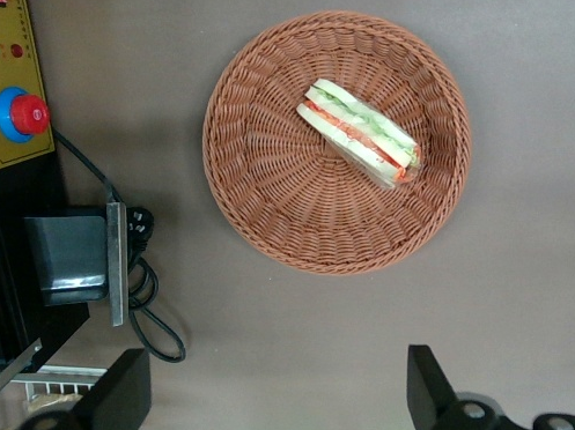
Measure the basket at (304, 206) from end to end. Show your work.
Actual size ≈ 28.8 cm
Edges: (203, 143), (470, 143)
Size in the image = 470 - 203 = 267 px
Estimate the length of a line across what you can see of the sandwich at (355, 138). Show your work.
Actual size ≈ 5.2 cm
Edges: (344, 154), (377, 112)
Size in the image = √((377 - 344)² + (154 - 112)²) = 53 px
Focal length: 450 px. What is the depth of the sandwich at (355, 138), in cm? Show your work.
Distance from the camera = focal length × actual size / size in the image = 450 × 5.2 / 53 = 44.2 cm
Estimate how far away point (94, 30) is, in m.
0.507
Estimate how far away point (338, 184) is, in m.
0.540
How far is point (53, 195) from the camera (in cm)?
52.7
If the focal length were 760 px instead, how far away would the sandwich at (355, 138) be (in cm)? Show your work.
Distance from the camera = focal length × actual size / size in the image = 760 × 5.2 / 53 = 74.6 cm
